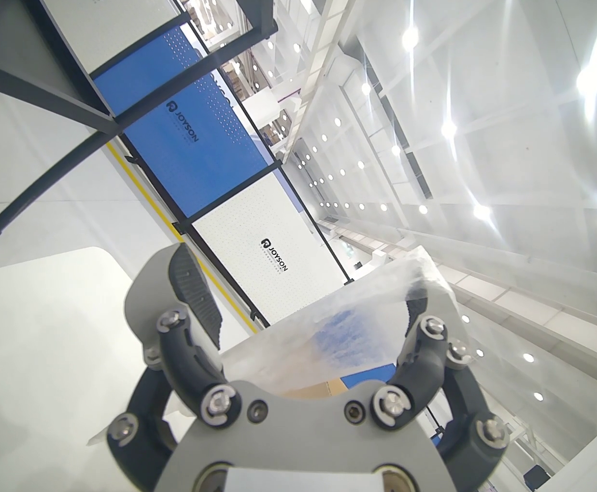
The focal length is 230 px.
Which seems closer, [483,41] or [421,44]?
[483,41]

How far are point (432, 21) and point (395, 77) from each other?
194.3cm

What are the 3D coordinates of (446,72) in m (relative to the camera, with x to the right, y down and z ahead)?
(4.134, -4.909, 6.056)

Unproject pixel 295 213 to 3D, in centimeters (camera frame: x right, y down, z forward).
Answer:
(-2.6, -32.7, 232.6)

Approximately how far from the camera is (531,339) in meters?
6.748

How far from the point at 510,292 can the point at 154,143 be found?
10684mm

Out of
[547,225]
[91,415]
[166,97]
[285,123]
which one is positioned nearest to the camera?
[91,415]

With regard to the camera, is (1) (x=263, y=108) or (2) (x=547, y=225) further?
(1) (x=263, y=108)

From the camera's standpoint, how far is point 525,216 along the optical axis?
20.982ft

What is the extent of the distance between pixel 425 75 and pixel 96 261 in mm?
9140

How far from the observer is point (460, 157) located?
7.255m

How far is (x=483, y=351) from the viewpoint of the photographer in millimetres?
8915

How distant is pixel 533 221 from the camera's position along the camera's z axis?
20.437 feet

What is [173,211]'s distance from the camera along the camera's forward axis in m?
2.202

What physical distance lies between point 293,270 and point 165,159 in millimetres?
1595

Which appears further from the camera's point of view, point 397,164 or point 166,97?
point 397,164

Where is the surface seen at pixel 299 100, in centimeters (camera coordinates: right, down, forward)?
(5.1, -704.4, 1105.4)

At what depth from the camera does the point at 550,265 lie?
6262 mm

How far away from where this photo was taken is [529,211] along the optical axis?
6.206 meters

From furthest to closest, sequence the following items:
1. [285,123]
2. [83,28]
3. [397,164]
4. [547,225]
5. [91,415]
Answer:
[285,123] → [397,164] → [547,225] → [83,28] → [91,415]

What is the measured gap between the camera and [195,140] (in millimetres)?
2089

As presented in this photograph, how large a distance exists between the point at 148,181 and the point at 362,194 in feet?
39.835

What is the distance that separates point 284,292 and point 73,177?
6.192 ft
